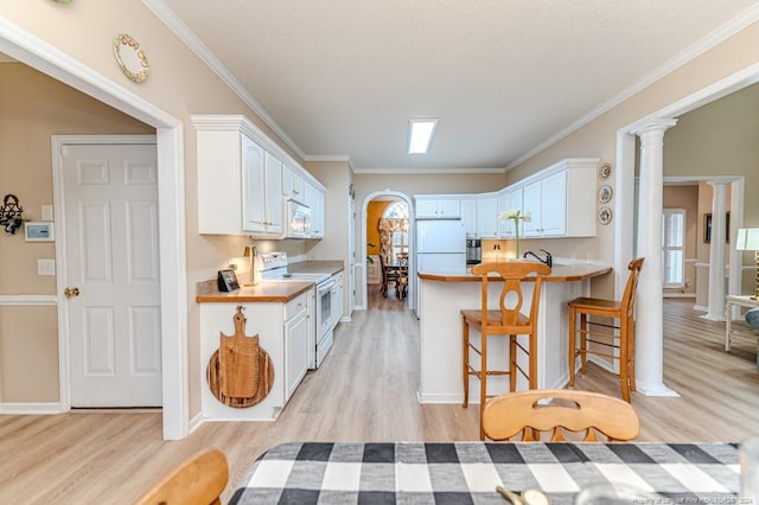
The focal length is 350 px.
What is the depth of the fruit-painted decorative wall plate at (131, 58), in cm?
190.9
